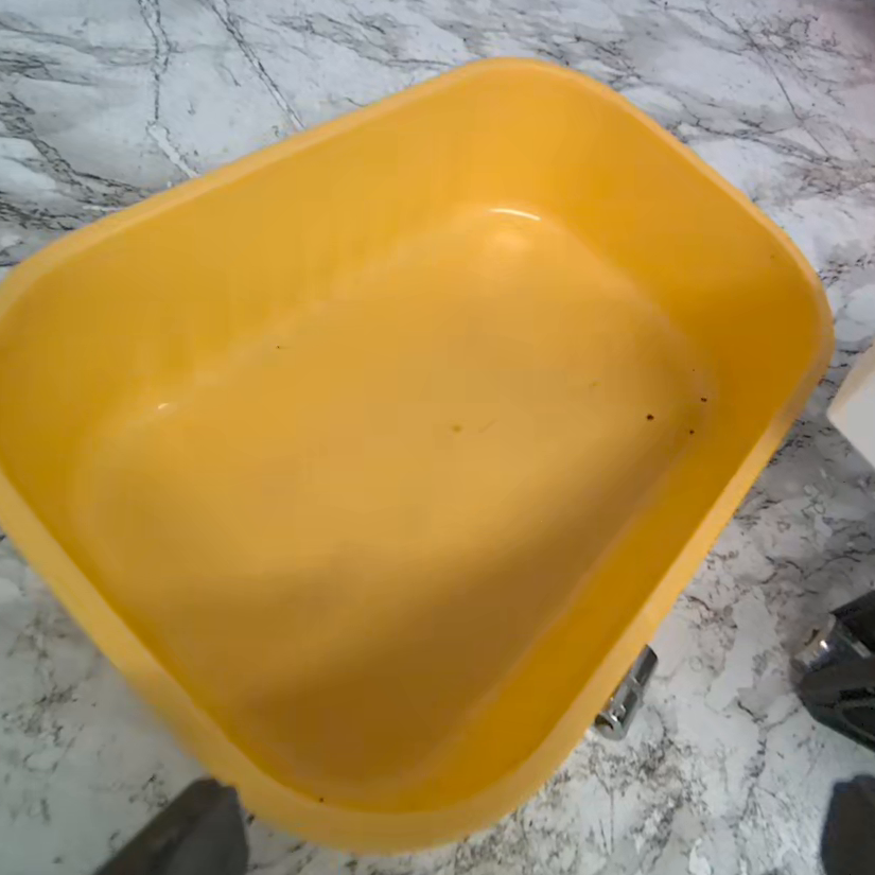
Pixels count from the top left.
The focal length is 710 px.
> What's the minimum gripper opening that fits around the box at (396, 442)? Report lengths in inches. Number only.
6.1
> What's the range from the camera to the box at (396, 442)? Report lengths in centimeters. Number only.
23.2
